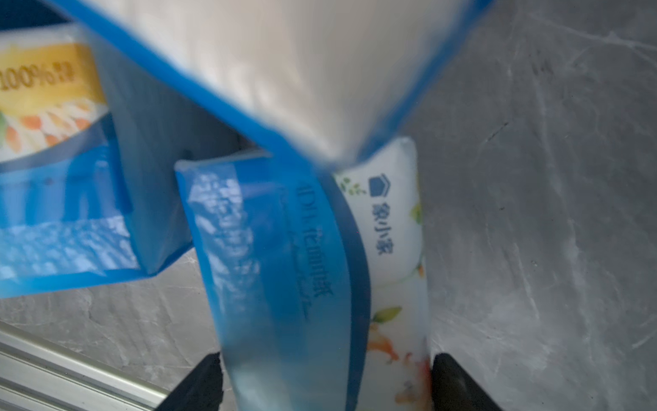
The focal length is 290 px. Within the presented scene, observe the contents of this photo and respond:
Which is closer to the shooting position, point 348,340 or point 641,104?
point 348,340

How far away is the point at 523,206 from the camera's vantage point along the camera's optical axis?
0.16m

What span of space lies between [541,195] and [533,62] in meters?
0.07

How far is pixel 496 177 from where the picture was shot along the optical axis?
16.0 centimetres

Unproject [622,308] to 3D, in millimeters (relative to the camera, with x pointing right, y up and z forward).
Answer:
(183, -60, 177)

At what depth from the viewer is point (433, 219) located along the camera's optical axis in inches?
6.55

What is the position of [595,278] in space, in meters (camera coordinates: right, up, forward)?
(0.162, -0.041, 0.173)

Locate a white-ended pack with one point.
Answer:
[282,46]

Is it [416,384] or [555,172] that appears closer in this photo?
[416,384]

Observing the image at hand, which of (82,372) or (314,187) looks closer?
(314,187)

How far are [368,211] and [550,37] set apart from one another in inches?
5.77

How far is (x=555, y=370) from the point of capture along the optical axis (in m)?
0.19

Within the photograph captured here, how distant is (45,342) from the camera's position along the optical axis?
19.8 centimetres

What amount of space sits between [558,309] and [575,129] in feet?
0.34

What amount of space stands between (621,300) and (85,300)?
342 millimetres

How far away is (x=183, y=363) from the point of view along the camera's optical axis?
0.20 metres

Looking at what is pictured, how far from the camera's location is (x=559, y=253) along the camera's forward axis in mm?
170

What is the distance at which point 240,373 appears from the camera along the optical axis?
88mm
